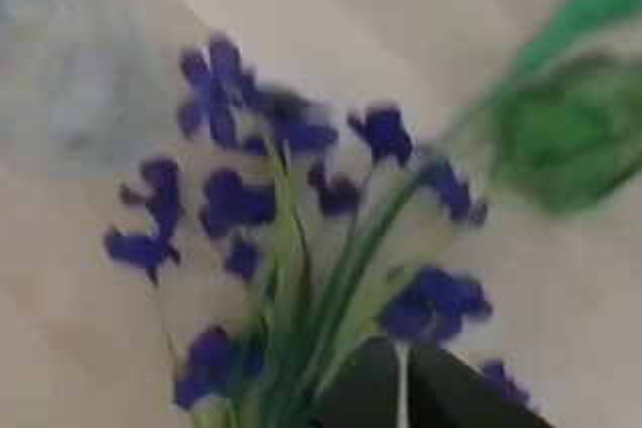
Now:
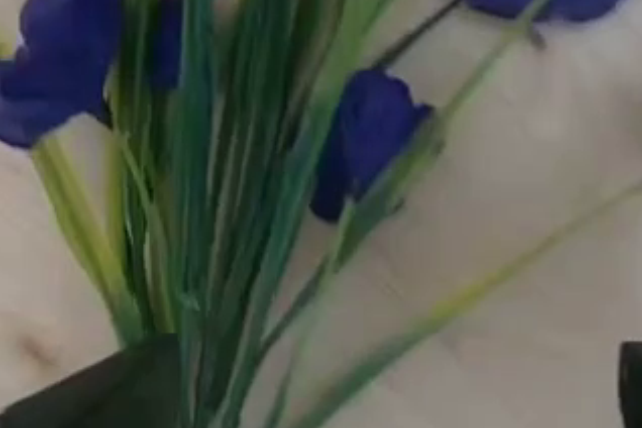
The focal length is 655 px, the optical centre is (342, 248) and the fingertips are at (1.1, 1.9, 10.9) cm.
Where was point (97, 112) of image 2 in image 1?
[220, 389]
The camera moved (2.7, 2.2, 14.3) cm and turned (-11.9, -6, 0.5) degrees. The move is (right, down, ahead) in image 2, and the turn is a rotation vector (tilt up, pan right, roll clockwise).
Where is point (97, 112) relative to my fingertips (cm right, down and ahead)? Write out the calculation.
In image 1: (220, 389)
Lens distortion: small
Without the rotation = (220, 389) rotated by (11.9, 6, -0.5) degrees = (293, 250)
Shift in x = 293 − 97 = 196 px
Pixels from centre = 293 − 342 = -49 px
Depth = (focal length × move right − pixels from centre × move ahead) / shift = (655 × 2.7 − (-49) × 14.3) / 196 = (1768.5 − (-700.7)) / 196 = 2469.2 / 196 = 12.6 cm
Right of the camera = (x − centre x) × depth / focal length = (97 − 342) × 12.6 / 655 = -4.7 cm
Down from the camera = (y − centre y) × depth / focal length = (112 − 248) × 12.6 / 655 = -2.6 cm
From the fingertips = (right, down, depth) − fingertips = (-4.7, -2.6, 12.6) − (1.1, 1.9, 10.9) = (-5.8, -4.5, 1.7) cm
Between the fingers? no
